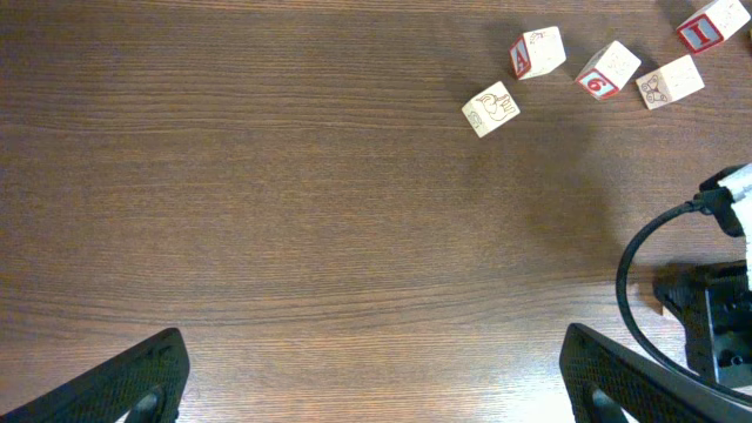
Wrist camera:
Expressed in the hand's own frame, the displacement to the top block @ (536, 52) is 5.1 inches right, 2.1 inches up and 10.4 inches forward.
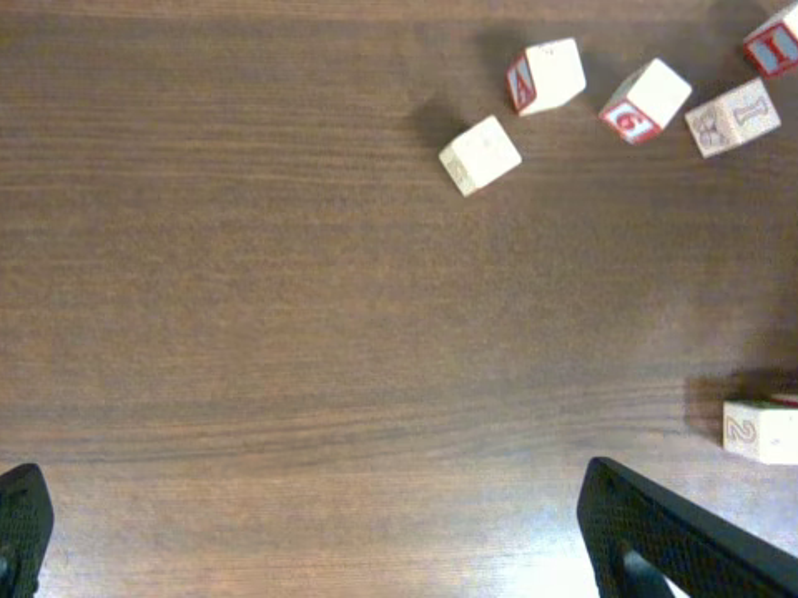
Expressed in the hand's own frame, the displacement to the top block @ (544, 75) is 5.1 inches right, 2.1 inches up and 10.4 inches forward.
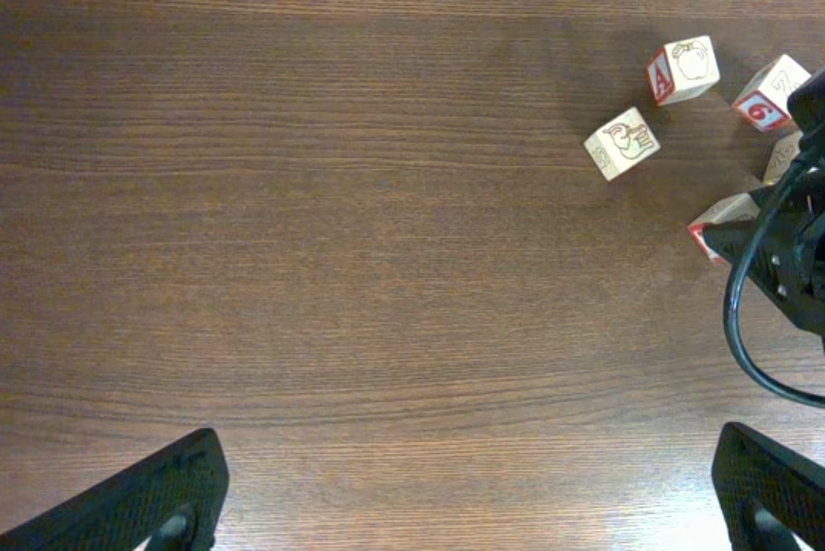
Expressed in the hand's own frame, the displacement to the top block @ (681, 69) is 5.1 inches right, 2.1 inches up and 10.4 inches forward.
